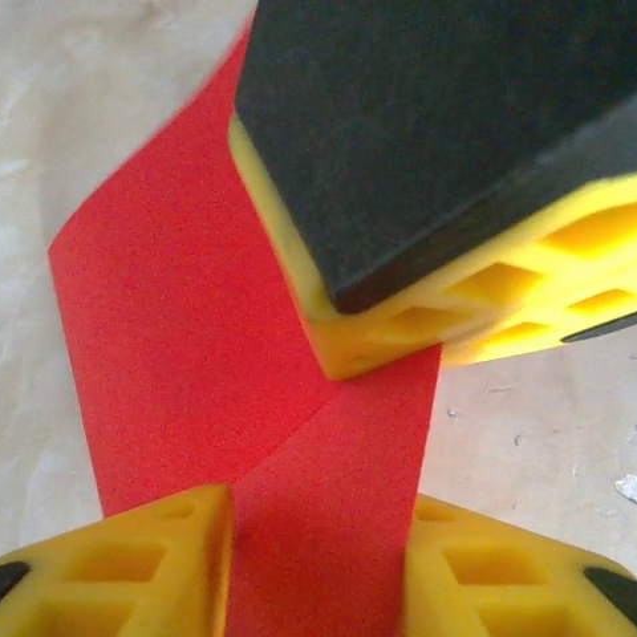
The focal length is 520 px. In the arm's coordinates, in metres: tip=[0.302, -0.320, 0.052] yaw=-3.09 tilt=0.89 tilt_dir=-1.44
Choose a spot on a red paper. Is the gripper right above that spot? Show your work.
Red paper: pixel (201, 384)
Going straight down, the gripper lands at: (305, 513)
Gap right in the image ~ -0.030 m
Gap up in the image ~ 0.035 m
Image right, in the arm's axes = (cos(yaw), sin(yaw)) = (cos(-3.09), sin(-3.09)) = (-0.999, -0.052)
Image up, in the arm's axes = (-sin(yaw), cos(yaw)) = (0.052, -0.999)
Move = gap right * image right + gap up * image up = -0.030 * (-0.999, -0.052) + 0.035 * (0.052, -0.999) = (0.032, -0.033) m
New position = tip + move = (0.302, -0.320) + (0.032, -0.033) = (0.334, -0.353) m
Distance to move = sqrt(0.032**2 + (-0.033)**2) = 0.046 m
Lined up (within 0.02 m)? 0.046 >= 0.02, so no
